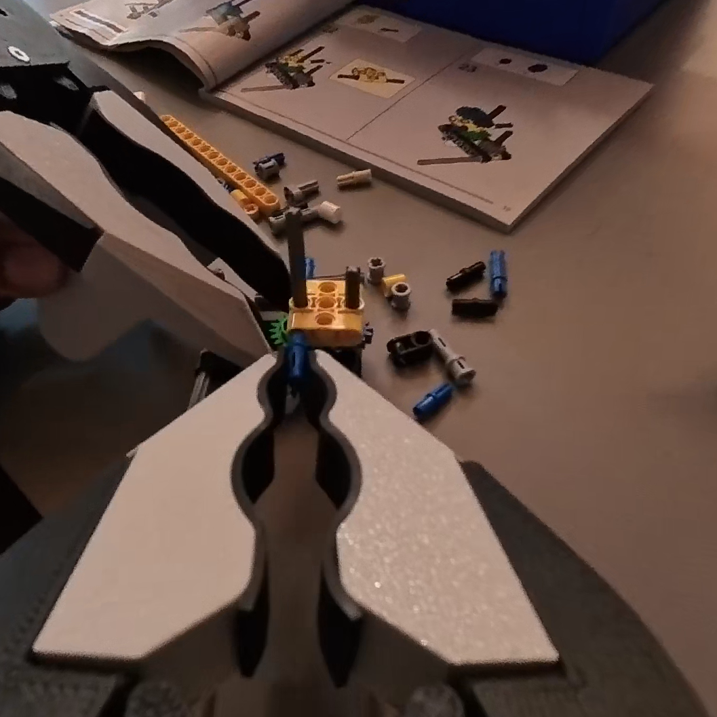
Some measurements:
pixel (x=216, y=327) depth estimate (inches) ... 6.2
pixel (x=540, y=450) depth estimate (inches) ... 6.9
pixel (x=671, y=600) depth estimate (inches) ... 5.8
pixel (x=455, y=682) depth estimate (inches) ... 2.4
